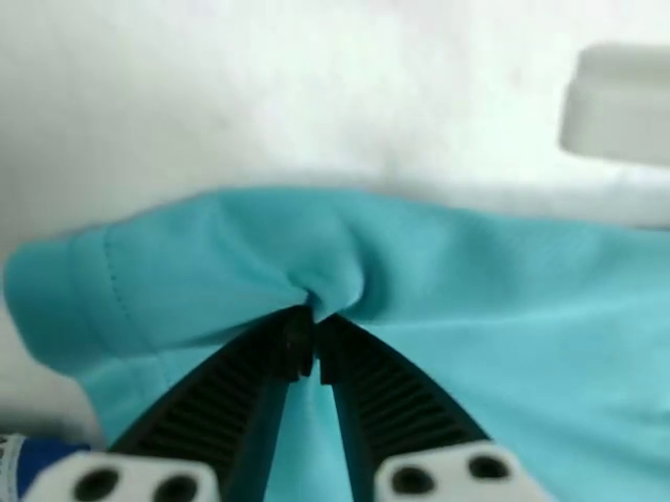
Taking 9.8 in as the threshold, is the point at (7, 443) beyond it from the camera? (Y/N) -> N
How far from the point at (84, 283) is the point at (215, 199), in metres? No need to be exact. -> about 0.04 m
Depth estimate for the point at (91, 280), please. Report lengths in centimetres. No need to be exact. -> about 12 cm
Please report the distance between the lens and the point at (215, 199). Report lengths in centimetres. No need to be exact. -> about 12 cm
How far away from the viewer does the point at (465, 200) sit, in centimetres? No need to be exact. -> about 13 cm
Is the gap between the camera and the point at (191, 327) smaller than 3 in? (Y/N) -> N
